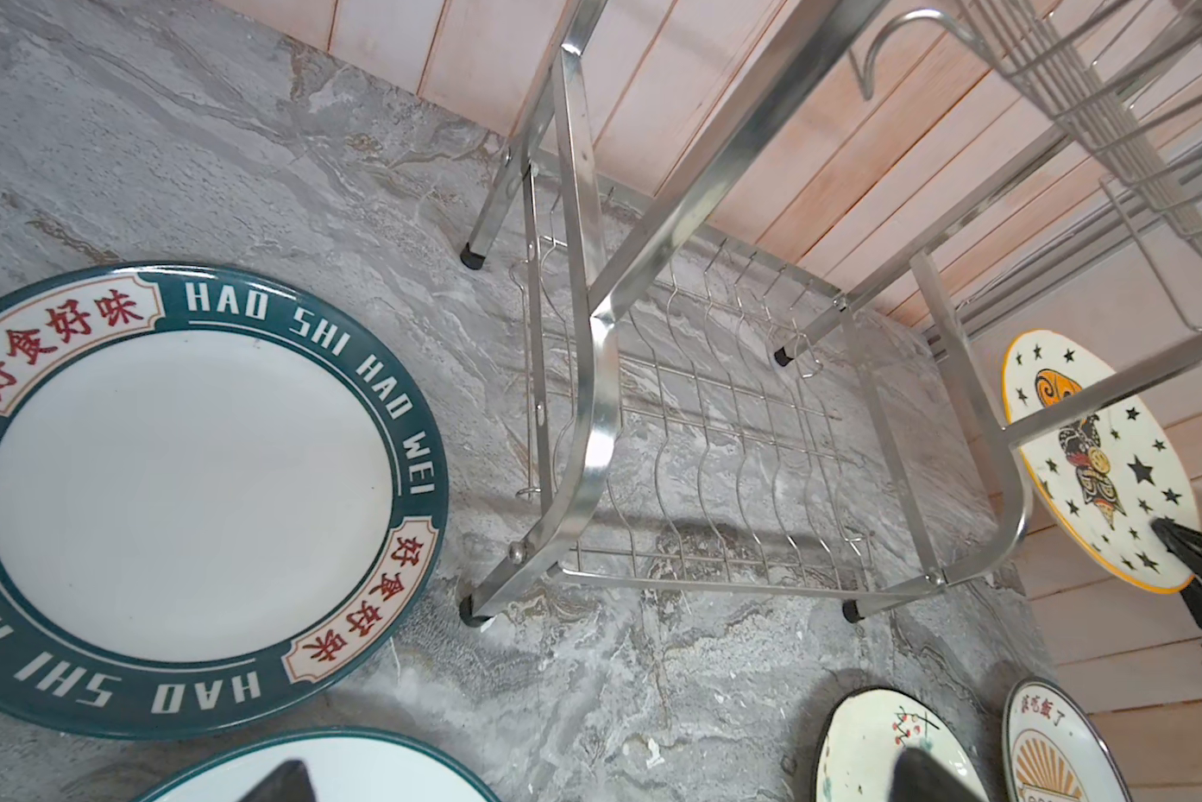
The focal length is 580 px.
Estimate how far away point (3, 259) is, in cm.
25.6
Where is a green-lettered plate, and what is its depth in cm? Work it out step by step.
Position in the image: (148, 495)
Edges: (151, 264), (151, 738)
Apparent size = 738 − 264 = 474 px
Actual size ≈ 19.0 cm
Distance = focal length × actual size ÷ apparent size = 580 × 19.0 ÷ 474 = 23.2 cm
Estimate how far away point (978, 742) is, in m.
0.471
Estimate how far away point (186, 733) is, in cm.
20.9
